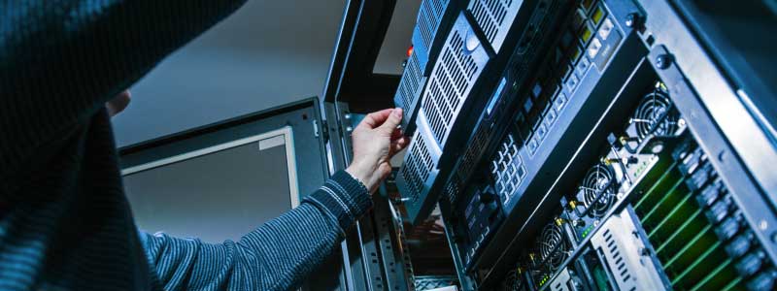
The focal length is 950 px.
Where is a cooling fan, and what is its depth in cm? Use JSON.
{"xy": [598, 190], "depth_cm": 132.4}
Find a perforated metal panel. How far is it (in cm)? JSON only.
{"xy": [453, 80], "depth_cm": 149.8}
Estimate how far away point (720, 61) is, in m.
1.093
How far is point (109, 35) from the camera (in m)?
1.019
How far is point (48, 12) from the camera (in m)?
0.983
